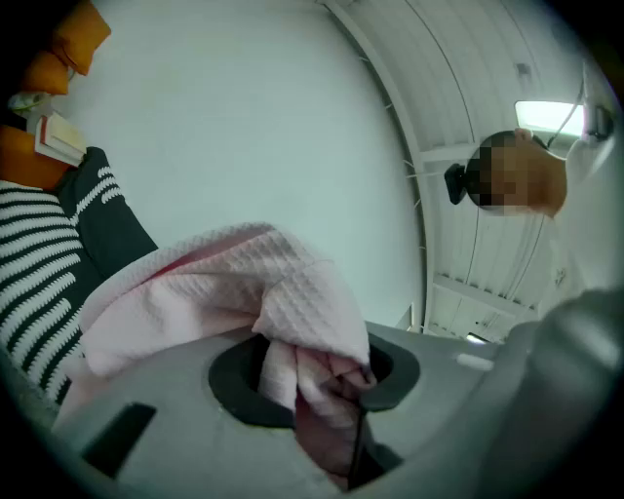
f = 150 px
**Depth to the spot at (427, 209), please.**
Close to 140.3 cm.

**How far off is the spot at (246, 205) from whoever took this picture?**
Approximately 71.5 cm.

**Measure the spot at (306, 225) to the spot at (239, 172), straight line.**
48.8 cm

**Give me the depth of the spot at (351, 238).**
The spot at (351, 238) sits about 111.8 cm away.

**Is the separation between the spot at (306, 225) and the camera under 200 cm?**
yep

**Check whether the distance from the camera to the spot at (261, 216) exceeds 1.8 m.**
nope

